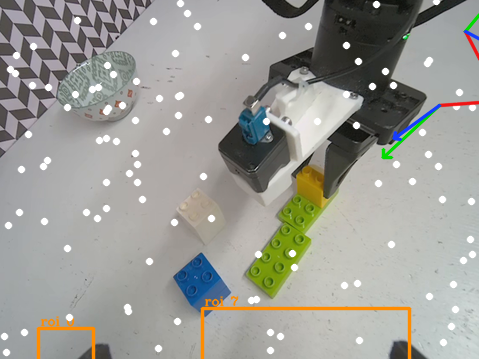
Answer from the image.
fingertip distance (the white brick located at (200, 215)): 0.182 m.
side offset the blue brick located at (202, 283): 0.025 m to the left.
